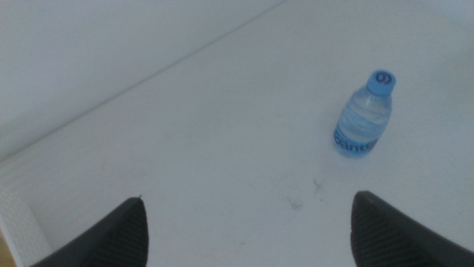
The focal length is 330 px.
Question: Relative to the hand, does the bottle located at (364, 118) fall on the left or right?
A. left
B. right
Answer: B.

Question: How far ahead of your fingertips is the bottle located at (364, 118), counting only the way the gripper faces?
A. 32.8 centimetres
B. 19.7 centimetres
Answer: A.

